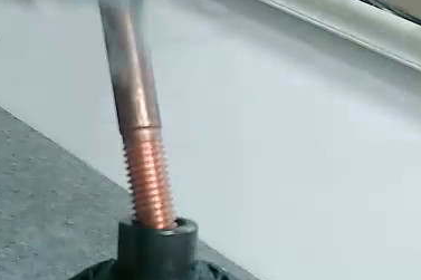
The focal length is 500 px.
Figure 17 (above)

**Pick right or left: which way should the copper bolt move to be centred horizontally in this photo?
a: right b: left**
a

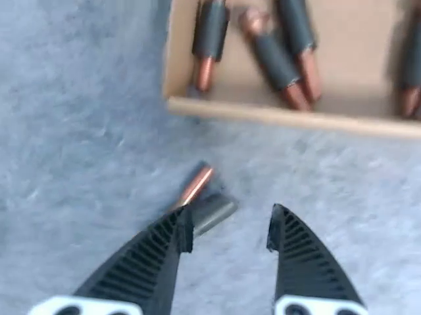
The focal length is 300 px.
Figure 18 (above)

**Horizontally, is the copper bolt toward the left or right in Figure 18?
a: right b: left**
a

